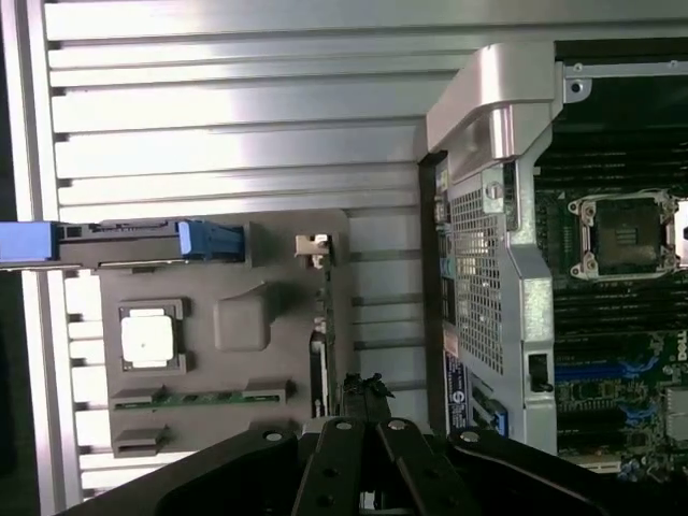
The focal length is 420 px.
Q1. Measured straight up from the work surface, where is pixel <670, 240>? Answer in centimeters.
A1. approximately 1.9cm

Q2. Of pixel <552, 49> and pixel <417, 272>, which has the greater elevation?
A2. pixel <552, 49>

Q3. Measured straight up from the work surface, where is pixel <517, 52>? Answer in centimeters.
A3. approximately 16.6cm

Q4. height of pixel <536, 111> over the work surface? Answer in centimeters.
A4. approximately 16.3cm

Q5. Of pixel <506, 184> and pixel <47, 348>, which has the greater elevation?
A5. pixel <506, 184>

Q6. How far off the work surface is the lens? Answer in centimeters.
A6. approximately 37.8cm

